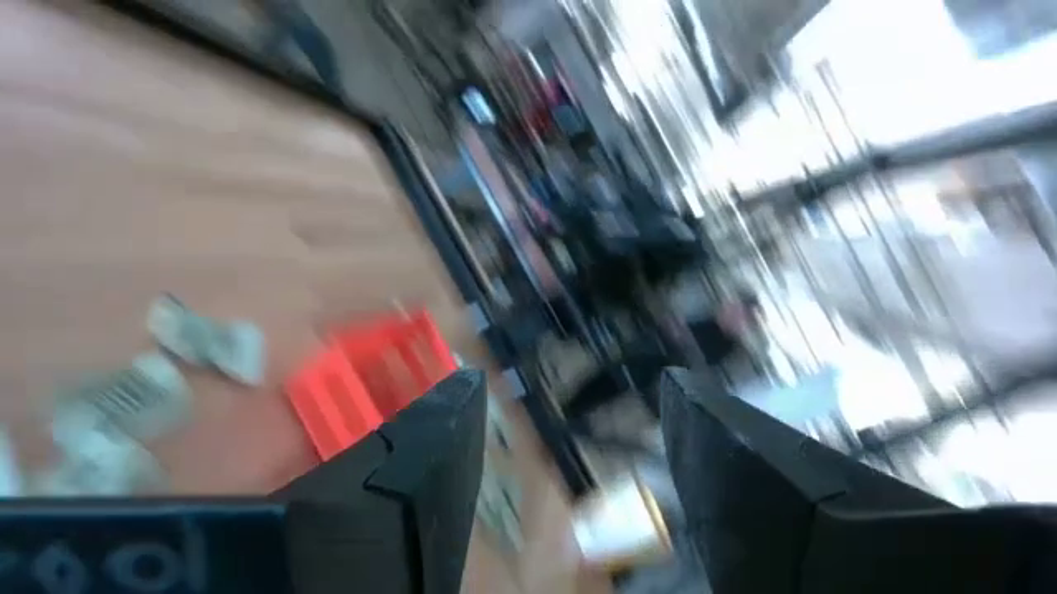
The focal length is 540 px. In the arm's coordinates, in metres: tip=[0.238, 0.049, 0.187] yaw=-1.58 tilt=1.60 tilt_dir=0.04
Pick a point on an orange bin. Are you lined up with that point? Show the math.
Orange bin: pixel (383, 362)
Spot straight below the gripper: below the image
Gap right in the image ~ 0.042 m
Gap up in the image ~ 0.315 m
Image right, in the arm's axes = (cos(yaw), sin(yaw)) = (cos(-1.58), sin(-1.58)) = (-0.009, -1.000)
Image up, in the arm's axes = (-sin(yaw), cos(yaw)) = (1.000, -0.009)
Move = gap right * image right + gap up * image up = 0.042 * (-0.009, -1.000) + 0.315 * (1.000, -0.009) = (0.315, -0.045) m
Target = tip + move = (0.238, 0.049) + (0.315, -0.045) = (0.553, 0.004) m
Distance to move = sqrt(0.315**2 + (-0.045)**2) = 0.318 m
Lined up (within 0.02 m)? 0.318 >= 0.02, so no
